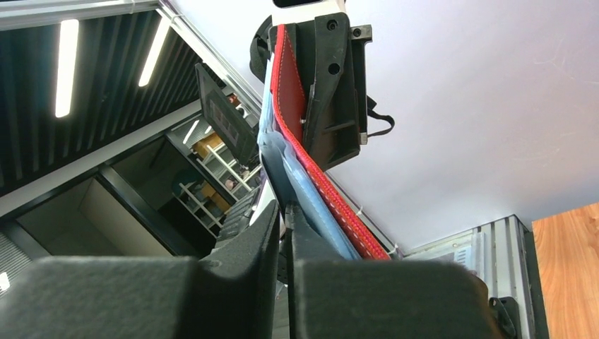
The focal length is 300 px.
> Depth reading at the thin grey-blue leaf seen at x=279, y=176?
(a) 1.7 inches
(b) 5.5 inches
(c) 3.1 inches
b
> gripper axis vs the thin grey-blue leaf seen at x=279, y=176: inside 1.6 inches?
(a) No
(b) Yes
b
